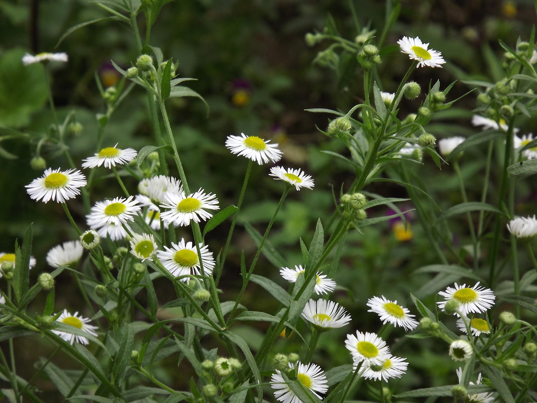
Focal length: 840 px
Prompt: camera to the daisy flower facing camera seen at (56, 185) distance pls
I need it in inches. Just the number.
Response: 9.9

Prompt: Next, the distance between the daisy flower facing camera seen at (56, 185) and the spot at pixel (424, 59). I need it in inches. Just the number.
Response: 4.5

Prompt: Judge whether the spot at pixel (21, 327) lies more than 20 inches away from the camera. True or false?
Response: False.

